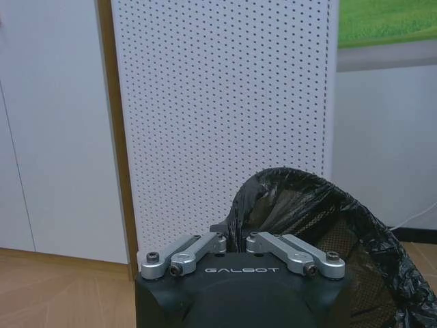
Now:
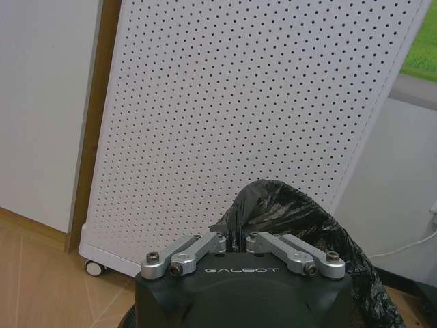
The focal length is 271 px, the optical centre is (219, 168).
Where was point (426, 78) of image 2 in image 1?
[395, 42]
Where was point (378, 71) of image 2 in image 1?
[317, 58]
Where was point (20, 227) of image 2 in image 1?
[91, 270]
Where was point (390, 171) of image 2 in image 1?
[396, 134]
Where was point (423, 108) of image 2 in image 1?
[403, 68]
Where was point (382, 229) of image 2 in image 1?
[410, 190]
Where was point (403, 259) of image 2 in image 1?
out of view
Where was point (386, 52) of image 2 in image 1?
[318, 42]
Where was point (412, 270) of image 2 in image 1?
out of view
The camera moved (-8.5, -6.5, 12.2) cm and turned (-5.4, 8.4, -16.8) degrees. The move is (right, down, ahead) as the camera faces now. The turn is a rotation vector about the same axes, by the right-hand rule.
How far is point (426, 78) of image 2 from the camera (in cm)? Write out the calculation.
Same point in image 1: (395, 42)
Lens distortion: small
Corrected for the turn = (395, 42) rotated by (5.4, -8.4, 16.8) degrees = (379, 72)
Disparity in x = 379 − 426 = -47 px
Pixels from centre = 379 − 219 = 160 px
Depth = (focal length × move right − pixels from centre × move ahead) / disparity = (271 × (-8.5) − 160 × 12.2) / (-47) = (-2303.5 − 1952) / (-47) = -4255.5 / (-47) = 90.5 cm
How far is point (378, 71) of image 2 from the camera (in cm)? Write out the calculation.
Same point in image 1: (317, 58)
Lens distortion: small
Corrected for the turn = (317, 58) rotated by (5.4, -8.4, 16.8) degrees = (308, 61)
Disparity in x = 308 − 378 = -70 px
Pixels from centre = 308 − 219 = 89 px
Depth = (focal length × move right − pixels from centre × move ahead) / disparity = (271 × (-8.5) − 89 × 12.2) / (-70) = (-2303.5 − 1085.8) / (-70) = -3389.3 / (-70) = 48.4 cm
